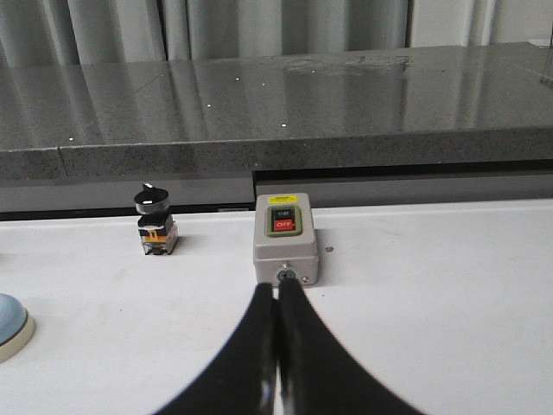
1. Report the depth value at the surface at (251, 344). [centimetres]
8
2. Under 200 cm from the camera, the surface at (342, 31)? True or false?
True
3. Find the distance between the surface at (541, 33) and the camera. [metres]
1.01
